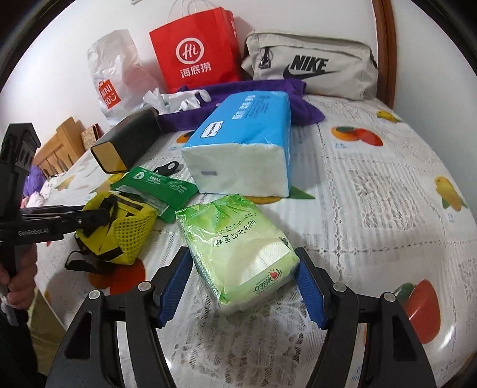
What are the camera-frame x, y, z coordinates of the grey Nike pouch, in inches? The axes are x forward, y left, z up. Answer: (12.5, -6.2, 12.8)
